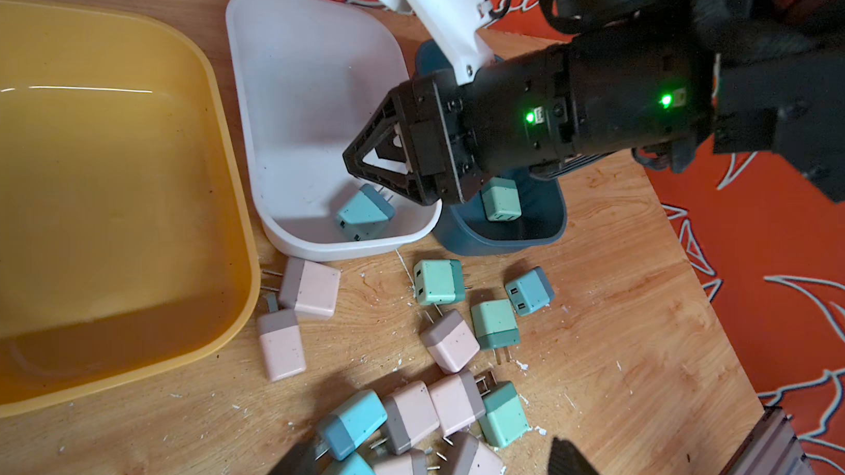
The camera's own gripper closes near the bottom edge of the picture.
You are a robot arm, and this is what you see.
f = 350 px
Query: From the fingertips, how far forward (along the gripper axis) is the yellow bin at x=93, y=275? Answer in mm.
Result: That'd be 154 mm.
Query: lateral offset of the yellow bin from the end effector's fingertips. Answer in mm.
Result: Something like 239 mm to the left.
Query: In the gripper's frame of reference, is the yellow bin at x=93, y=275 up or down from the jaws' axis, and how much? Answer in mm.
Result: It's 33 mm down.
